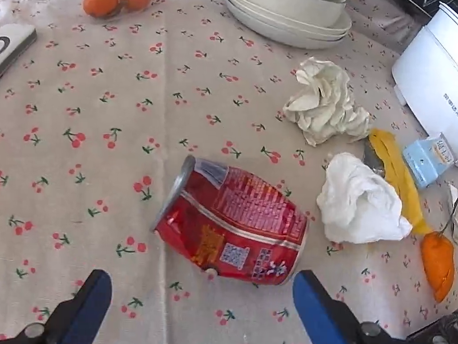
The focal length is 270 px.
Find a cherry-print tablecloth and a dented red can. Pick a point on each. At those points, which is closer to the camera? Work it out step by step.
Cherry-print tablecloth: pixel (80, 172), depth ≈ 17.4 cm
Dented red can: pixel (236, 230), depth ≈ 14.0 cm
Compare the depths: 14.0 < 17.4
Closer: dented red can
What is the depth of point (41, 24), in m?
0.221
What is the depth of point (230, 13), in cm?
28.3
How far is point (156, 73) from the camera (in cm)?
22.2
